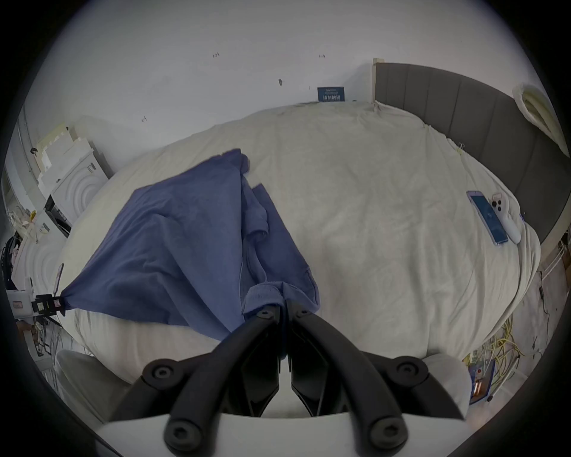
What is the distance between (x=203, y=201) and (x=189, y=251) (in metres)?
0.116

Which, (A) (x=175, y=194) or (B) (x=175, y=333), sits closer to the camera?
(B) (x=175, y=333)

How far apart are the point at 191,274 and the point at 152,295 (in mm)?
81

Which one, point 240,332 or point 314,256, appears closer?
point 240,332

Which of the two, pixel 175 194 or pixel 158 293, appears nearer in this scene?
pixel 158 293

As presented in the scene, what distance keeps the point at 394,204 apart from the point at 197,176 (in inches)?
17.25

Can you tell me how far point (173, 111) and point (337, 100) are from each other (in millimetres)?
1096

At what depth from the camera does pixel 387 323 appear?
15.4 centimetres

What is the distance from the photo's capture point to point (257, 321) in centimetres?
7.7

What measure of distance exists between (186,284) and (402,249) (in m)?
0.316

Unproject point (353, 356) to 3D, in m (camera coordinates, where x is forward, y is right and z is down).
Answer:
(0.050, 0.026, 0.049)

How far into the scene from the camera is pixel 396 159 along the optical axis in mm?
334

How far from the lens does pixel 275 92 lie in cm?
82.3

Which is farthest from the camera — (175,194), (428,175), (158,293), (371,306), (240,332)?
(175,194)

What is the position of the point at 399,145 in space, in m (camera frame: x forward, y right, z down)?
(0.375, 0.324, -0.237)

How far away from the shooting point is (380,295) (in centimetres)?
17.8

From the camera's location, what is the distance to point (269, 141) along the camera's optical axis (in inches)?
18.96

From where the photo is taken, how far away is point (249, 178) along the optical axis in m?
0.366

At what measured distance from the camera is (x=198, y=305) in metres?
0.188

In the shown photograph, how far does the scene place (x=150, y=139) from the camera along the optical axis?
2.912 feet

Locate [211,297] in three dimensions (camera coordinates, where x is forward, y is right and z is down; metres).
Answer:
(0.187, -0.092, 0.086)

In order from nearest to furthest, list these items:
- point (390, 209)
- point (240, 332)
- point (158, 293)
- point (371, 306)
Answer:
point (240, 332) → point (371, 306) → point (158, 293) → point (390, 209)
